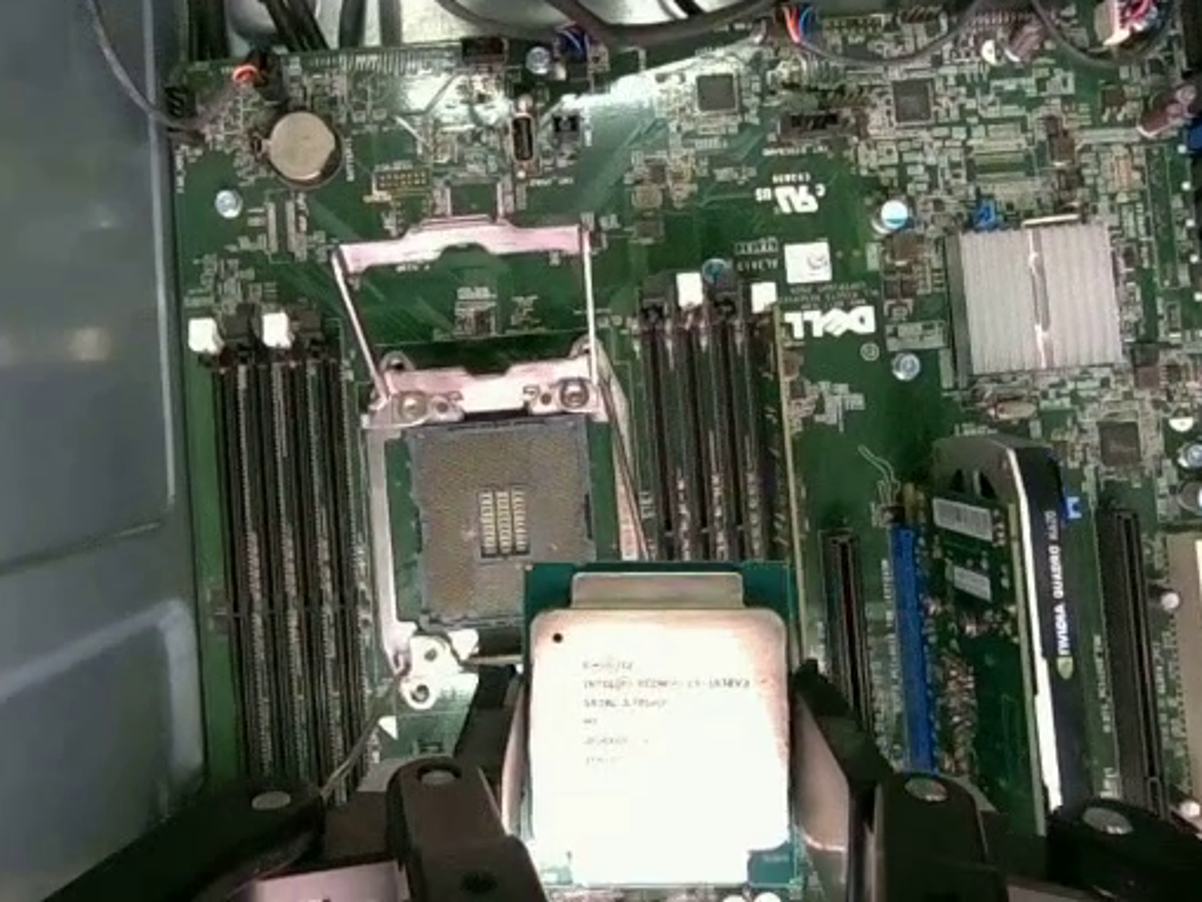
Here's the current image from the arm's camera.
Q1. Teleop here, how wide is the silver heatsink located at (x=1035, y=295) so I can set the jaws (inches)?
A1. 1.7 inches

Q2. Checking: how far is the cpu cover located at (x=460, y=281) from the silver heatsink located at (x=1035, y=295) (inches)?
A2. 6.5 inches

